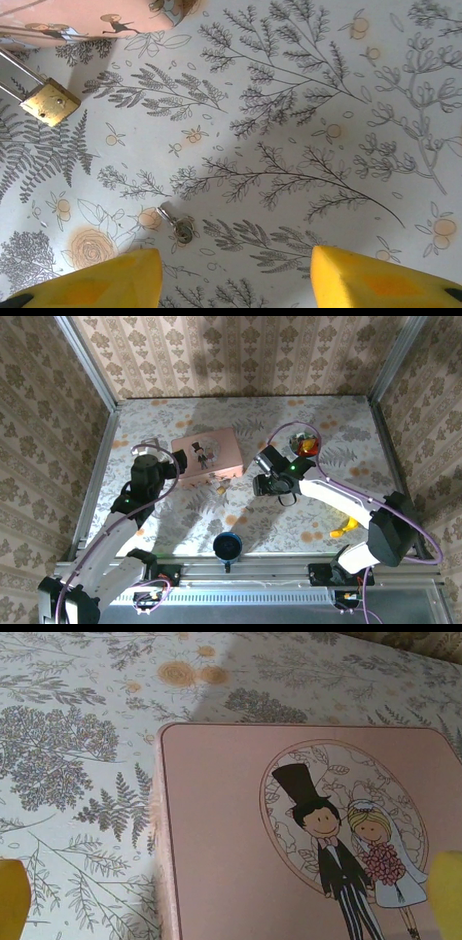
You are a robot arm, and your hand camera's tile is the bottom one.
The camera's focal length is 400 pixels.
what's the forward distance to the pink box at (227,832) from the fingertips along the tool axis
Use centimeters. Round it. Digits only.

12

